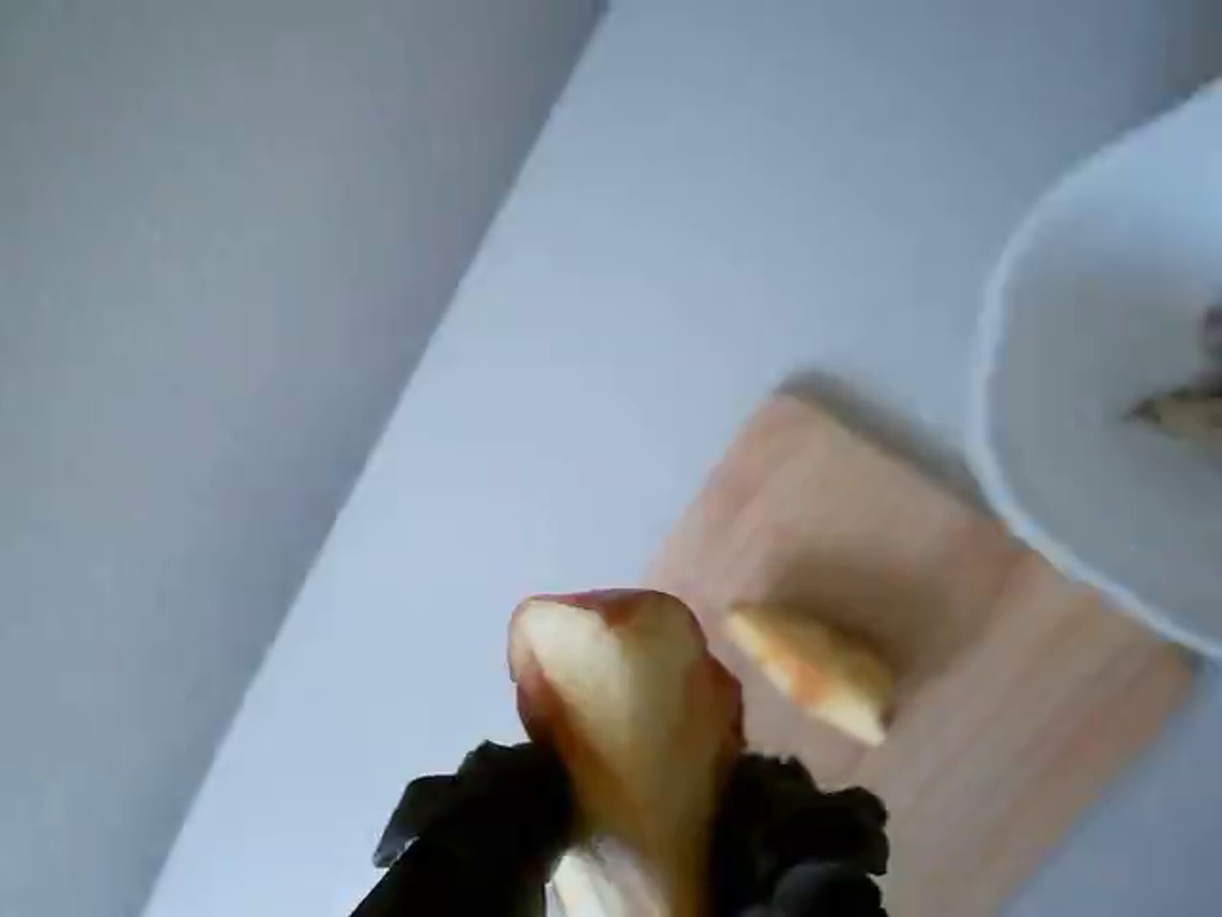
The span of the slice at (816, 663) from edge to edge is 1 inch.
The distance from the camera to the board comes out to 8 inches.
